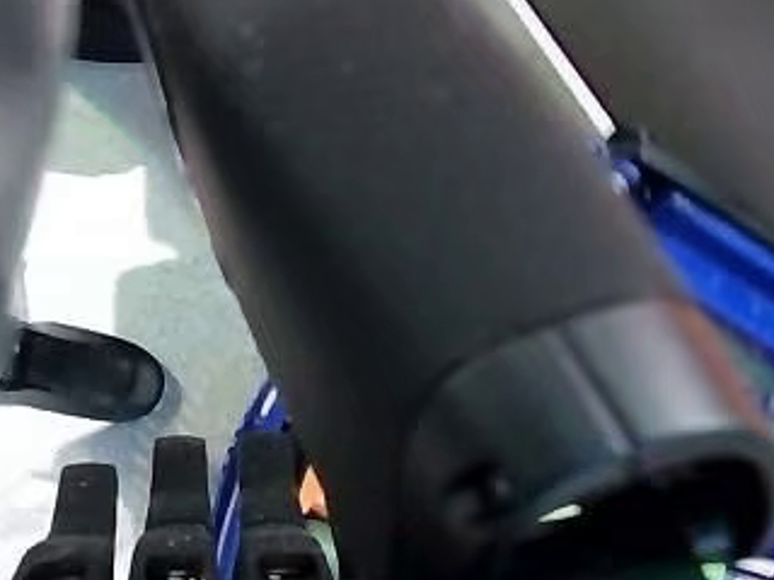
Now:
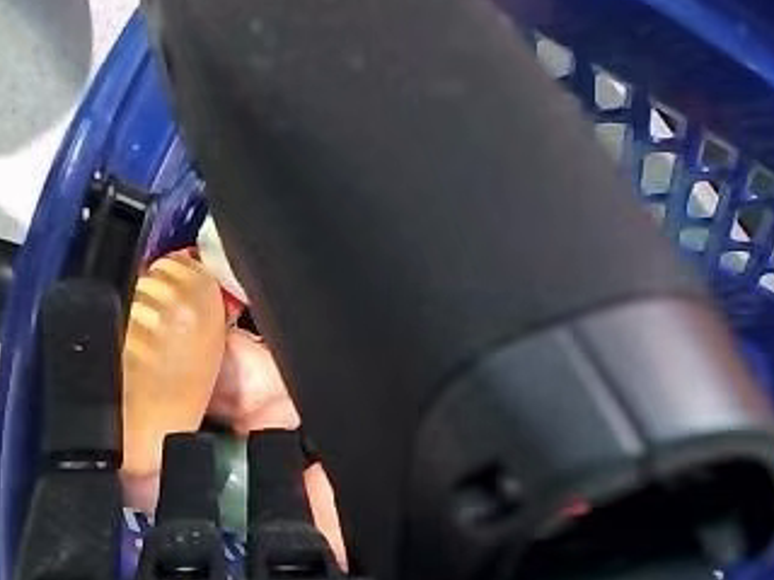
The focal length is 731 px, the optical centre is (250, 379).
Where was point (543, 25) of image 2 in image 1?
hidden
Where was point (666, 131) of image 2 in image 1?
hidden
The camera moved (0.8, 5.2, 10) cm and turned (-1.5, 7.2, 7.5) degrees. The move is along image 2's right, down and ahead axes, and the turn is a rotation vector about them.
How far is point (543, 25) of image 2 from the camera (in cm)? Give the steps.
In image 1: hidden, so can't triangulate
Depth by eye ≈ 25.2 cm
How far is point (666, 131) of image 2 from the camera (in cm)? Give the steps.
In image 1: hidden, so can't triangulate
Depth by eye ≈ 28.5 cm
